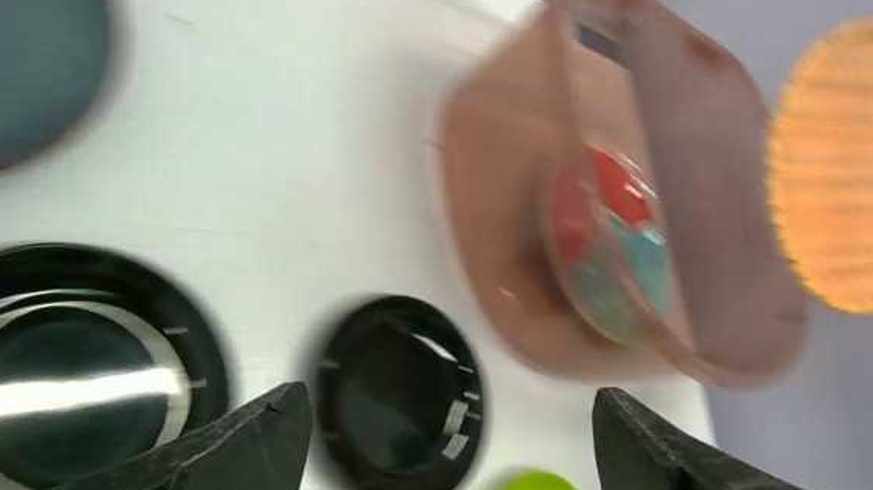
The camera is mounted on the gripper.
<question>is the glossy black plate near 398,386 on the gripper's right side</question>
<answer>no</answer>
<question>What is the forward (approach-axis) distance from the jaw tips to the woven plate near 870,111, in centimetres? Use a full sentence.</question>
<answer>Along the gripper's pointing direction, the woven plate near 870,111 lies ahead of the fingertips by 27.1 centimetres.</answer>
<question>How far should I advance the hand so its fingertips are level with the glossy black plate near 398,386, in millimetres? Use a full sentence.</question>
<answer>Along the tool axis, the glossy black plate near 398,386 sits beyond the tool tip by 159 millimetres.</answer>
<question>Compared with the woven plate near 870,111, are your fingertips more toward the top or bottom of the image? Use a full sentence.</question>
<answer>The fingertips are nearer the bottom of the image than the woven plate near 870,111.</answer>
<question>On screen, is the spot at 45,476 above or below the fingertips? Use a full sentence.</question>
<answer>In the frame, the spot at 45,476 is below the fingertips.</answer>
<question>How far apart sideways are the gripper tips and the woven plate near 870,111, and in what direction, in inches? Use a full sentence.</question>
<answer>Measured left/right from the fingertips, the woven plate near 870,111 sits 10.2 inches to the right.</answer>
